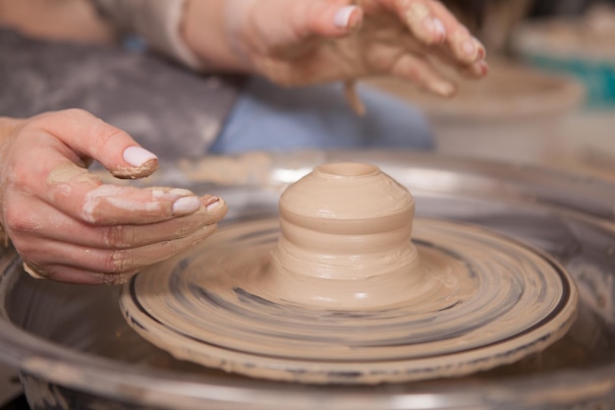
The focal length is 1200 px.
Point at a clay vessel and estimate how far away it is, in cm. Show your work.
Location: (346, 239)
Endpoints: (291, 300), (395, 182)
Apparent span = sqrt((395 - 291)**2 + (300 - 182)**2) = 157 px
Real span ~ 10.5 cm
Distance = focal length * real span / apparent span = 1200 * 10.5 / 157 = 80.3 cm
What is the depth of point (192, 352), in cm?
72.9
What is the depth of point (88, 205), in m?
0.724
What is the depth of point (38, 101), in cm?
114.4
